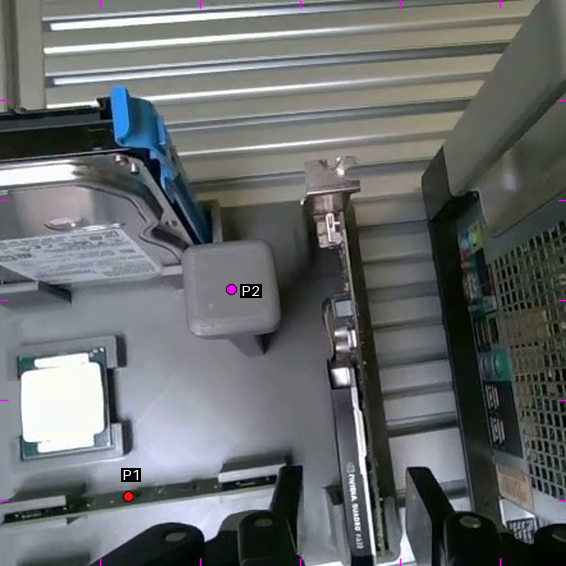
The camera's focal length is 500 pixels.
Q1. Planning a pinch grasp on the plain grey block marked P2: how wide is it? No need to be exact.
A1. About 29mm.

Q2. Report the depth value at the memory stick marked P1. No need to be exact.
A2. About 261mm.

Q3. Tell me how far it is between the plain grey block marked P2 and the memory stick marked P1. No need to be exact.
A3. About 168mm.

